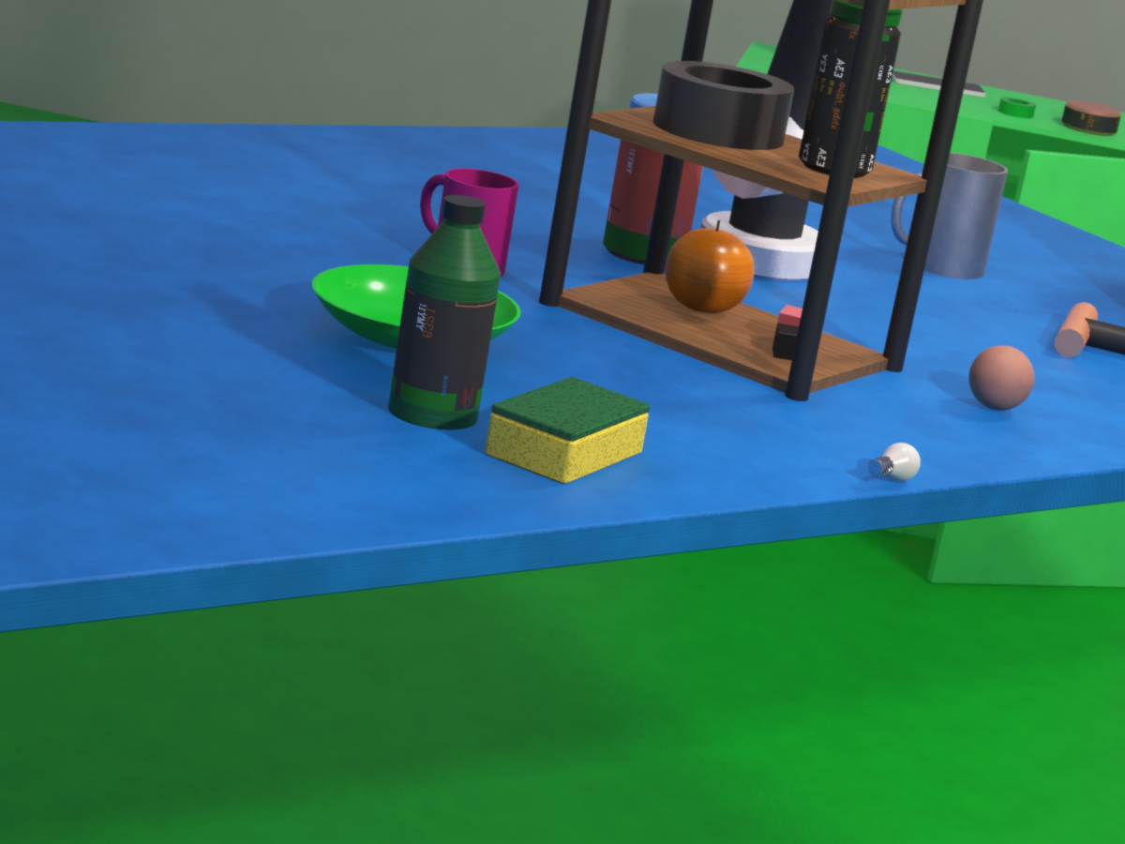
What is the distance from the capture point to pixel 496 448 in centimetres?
168.3

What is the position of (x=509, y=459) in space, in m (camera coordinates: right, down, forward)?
(-0.037, 0.027, 1.678)

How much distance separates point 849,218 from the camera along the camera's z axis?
255.6 centimetres

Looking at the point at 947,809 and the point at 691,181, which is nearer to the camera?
the point at 691,181

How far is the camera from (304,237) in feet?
7.03

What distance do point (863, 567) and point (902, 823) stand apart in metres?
0.81

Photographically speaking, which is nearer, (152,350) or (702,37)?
(152,350)

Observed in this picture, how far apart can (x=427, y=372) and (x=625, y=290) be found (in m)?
0.44

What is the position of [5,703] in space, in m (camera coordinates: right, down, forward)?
(-0.650, 0.329, 2.776)

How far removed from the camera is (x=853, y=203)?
1.90 metres

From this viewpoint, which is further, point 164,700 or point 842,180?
point 164,700

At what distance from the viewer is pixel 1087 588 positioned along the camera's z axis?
3686 mm

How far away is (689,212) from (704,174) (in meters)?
0.41

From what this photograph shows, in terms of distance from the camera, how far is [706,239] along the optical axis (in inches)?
80.88

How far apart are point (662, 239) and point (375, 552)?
0.74 meters

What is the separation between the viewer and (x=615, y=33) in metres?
5.20

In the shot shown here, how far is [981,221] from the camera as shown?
2.37 meters
